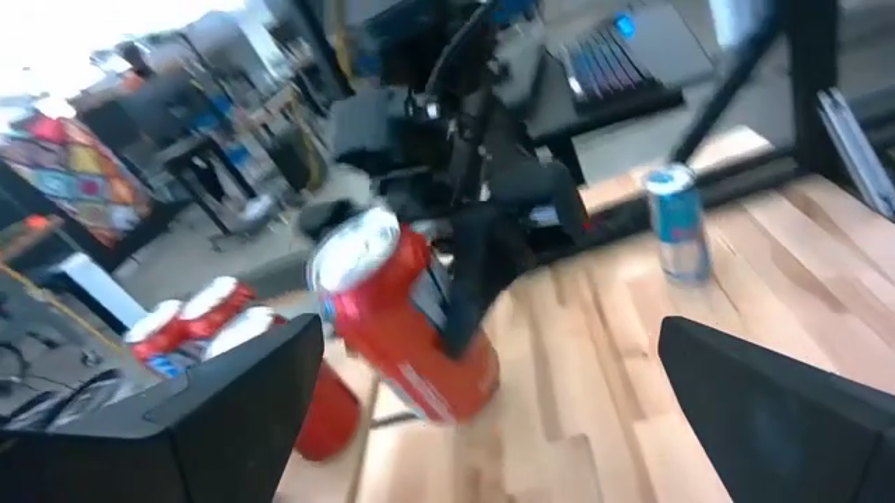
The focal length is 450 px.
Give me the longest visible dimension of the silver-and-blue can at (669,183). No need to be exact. 5 inches.
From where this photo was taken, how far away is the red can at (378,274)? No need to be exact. 8 inches.
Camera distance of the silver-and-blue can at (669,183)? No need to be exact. 19 inches.
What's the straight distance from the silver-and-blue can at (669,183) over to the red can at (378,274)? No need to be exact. 15 inches.
